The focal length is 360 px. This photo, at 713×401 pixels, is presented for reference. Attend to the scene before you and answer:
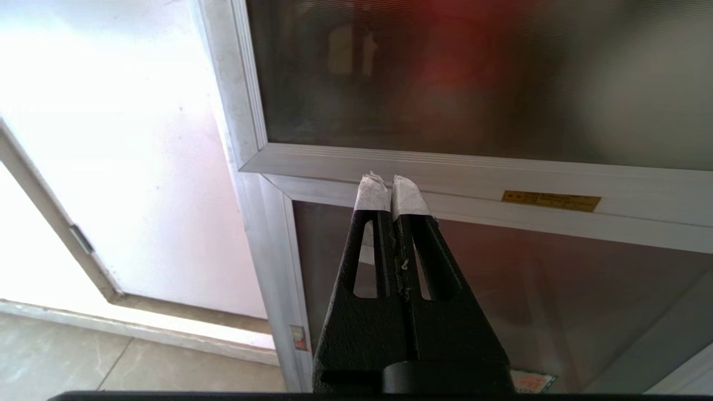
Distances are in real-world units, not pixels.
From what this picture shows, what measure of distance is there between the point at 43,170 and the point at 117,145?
0.248 meters

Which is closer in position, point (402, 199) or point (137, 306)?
point (402, 199)

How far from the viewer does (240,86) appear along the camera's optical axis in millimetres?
339

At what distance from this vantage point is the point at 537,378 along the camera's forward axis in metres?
0.576

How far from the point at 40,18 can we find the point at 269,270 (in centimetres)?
54.0

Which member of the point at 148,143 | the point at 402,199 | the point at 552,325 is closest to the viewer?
the point at 402,199

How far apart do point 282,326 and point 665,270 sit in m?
0.533

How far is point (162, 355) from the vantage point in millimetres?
1162

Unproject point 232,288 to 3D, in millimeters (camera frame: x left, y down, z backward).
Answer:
(337, 230, -970)

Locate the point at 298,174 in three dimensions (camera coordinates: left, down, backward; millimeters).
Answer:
(65, -31, -394)

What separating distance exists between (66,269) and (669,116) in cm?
131.8

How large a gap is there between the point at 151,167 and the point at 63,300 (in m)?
0.768

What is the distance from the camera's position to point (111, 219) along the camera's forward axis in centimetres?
87.2

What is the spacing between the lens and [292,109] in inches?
13.85

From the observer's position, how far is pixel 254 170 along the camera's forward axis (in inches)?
15.87

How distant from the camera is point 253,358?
1139 mm

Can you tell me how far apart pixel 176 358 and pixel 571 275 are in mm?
1185

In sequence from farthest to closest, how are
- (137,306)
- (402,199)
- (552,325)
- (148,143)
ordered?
1. (137,306)
2. (148,143)
3. (552,325)
4. (402,199)

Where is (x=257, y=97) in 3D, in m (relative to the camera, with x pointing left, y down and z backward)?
(0.097, -0.102, -0.347)

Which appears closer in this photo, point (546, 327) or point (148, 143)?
point (546, 327)

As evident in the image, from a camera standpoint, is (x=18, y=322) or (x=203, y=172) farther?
(x=18, y=322)

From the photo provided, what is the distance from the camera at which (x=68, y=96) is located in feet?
2.150

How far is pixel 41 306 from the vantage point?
1.194m
